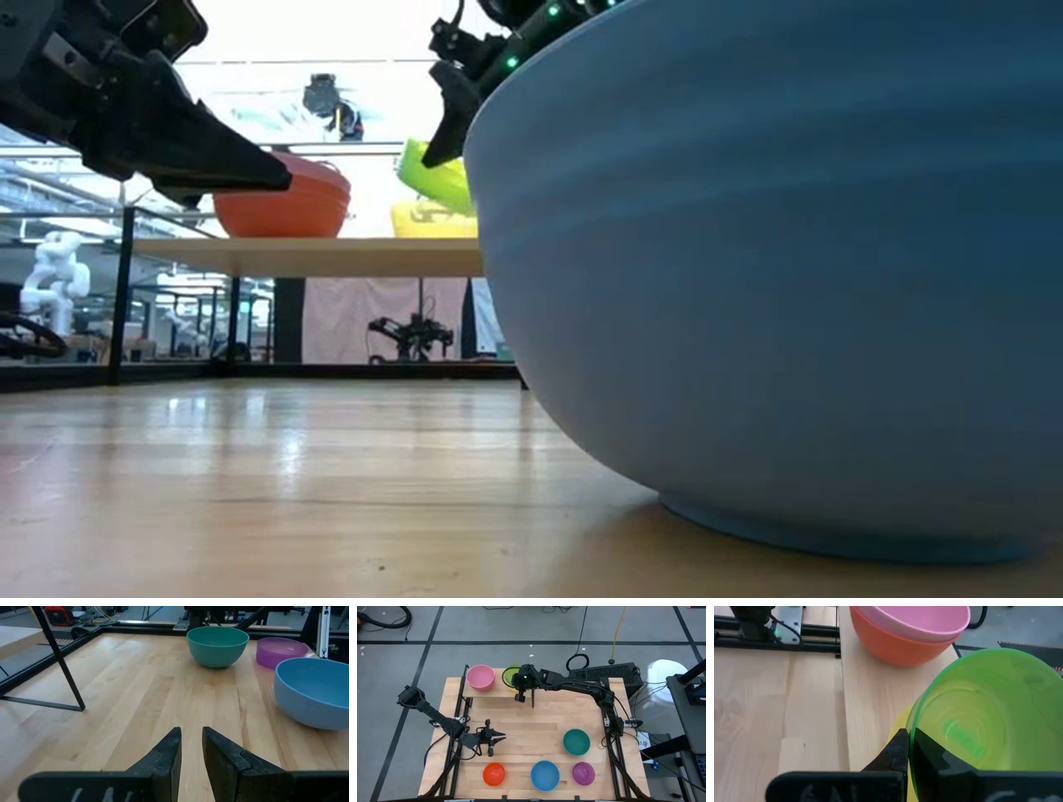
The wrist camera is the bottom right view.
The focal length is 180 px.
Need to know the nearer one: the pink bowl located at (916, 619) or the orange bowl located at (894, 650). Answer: Should be the orange bowl.
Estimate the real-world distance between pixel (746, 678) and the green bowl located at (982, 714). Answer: It's about 39.5 cm.
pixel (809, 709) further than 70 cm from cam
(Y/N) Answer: N.
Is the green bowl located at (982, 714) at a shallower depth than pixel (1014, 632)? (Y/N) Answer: Y.
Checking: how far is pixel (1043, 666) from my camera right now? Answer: Roughly 12.5 cm.
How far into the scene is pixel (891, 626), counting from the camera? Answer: It's about 17.5 cm away.
